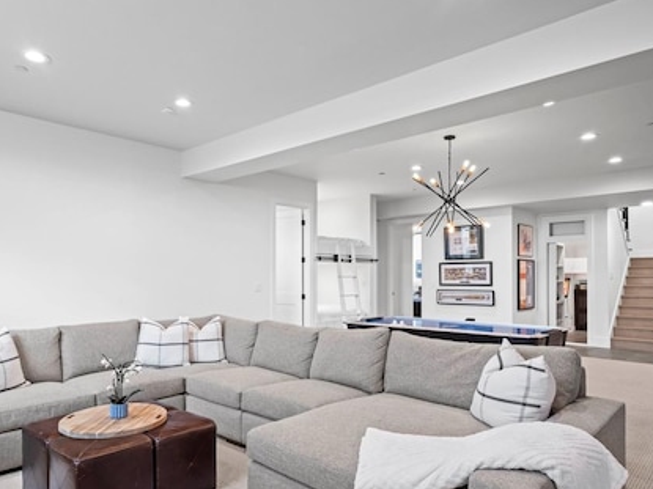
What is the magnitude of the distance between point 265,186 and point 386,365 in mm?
4067

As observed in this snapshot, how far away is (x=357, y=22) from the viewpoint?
2.99 meters

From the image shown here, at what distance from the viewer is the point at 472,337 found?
4.84m

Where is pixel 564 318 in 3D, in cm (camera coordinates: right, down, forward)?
(527, 168, 1083)

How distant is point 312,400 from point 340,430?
27.9 inches

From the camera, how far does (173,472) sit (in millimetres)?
2471

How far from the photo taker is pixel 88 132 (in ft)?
16.3

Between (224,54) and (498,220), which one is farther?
(498,220)

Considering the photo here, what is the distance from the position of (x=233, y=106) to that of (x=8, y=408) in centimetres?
298

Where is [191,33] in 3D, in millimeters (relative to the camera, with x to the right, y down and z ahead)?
(-874, -1344, 3087)

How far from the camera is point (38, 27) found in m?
2.93

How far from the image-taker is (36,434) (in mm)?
2439

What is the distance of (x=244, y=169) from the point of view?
5.38 m

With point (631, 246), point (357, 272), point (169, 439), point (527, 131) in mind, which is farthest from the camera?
point (631, 246)

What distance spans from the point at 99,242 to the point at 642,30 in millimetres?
4804

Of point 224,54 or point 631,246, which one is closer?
point 224,54

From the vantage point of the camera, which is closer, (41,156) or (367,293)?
(41,156)

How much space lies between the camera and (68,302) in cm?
467

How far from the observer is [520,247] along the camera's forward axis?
8918mm

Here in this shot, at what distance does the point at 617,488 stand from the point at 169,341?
342cm

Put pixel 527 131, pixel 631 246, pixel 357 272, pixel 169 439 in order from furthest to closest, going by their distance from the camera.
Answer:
1. pixel 631 246
2. pixel 357 272
3. pixel 527 131
4. pixel 169 439

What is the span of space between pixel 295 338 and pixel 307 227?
3623 mm

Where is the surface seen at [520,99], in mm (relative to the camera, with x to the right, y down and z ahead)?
(1304, -972, 3377)
